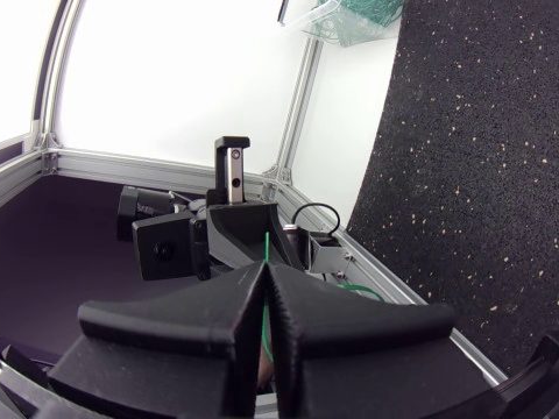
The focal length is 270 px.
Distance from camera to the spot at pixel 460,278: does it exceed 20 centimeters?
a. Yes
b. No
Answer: a
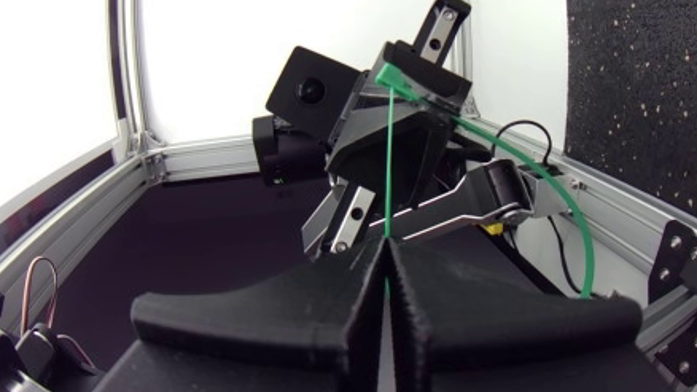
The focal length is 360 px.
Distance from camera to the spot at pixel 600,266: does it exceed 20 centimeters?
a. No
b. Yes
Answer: b
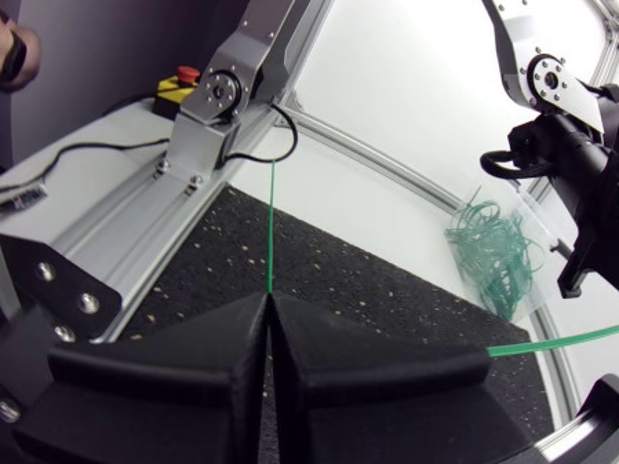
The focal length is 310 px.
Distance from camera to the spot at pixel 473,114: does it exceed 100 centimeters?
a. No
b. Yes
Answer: a
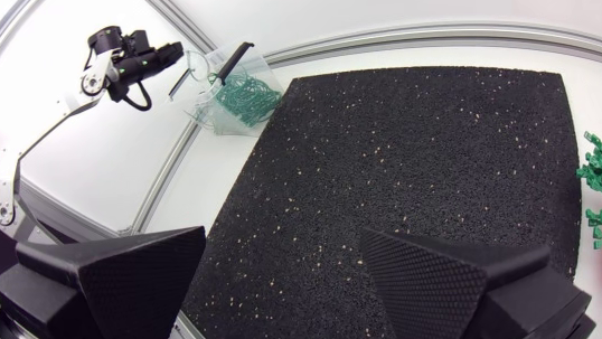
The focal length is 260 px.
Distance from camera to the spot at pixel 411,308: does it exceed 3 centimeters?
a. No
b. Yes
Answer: b
